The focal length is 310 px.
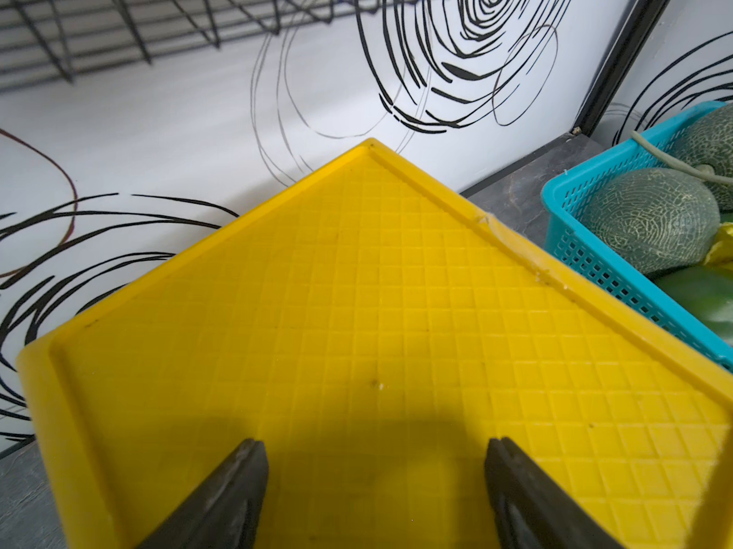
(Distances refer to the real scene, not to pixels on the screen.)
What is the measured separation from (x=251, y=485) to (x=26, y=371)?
104 millimetres

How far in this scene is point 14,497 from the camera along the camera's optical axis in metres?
0.29

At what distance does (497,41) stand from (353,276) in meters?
0.38

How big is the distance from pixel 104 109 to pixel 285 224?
167 mm

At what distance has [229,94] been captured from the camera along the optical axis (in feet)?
0.81

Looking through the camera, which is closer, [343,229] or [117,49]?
[343,229]

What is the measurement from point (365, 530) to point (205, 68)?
0.28m

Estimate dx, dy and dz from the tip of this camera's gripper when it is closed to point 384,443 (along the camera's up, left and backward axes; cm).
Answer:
(-0.1, -0.3, -0.6)

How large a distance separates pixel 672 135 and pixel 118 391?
59.8cm

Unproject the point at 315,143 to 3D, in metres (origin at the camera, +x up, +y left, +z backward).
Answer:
(0.124, 0.051, -0.315)

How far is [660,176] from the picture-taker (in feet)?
1.00

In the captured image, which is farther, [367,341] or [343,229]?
[343,229]

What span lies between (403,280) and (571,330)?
0.07m

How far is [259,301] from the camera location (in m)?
0.13

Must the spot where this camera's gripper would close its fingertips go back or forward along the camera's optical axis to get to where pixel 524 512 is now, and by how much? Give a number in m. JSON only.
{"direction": "back", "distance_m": 0.023}

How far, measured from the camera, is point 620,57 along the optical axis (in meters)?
0.48

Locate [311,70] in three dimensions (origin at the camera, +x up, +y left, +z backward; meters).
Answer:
(0.166, 0.047, -0.269)

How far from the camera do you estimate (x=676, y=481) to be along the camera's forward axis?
0.09m

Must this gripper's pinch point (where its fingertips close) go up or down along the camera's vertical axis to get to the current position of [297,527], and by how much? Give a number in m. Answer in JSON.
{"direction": "down", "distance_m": 0.019}

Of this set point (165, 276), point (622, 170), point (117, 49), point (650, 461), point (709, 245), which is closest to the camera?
point (650, 461)

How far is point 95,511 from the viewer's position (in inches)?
3.65

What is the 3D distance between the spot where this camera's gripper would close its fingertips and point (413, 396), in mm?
22

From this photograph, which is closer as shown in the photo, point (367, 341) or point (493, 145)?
point (367, 341)

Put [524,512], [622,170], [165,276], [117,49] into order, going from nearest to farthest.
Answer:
[524,512], [165,276], [117,49], [622,170]

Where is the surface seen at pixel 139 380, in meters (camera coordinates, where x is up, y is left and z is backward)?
(-0.037, 0.084, -0.116)

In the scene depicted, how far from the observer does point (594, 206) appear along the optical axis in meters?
0.34

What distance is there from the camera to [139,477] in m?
0.10
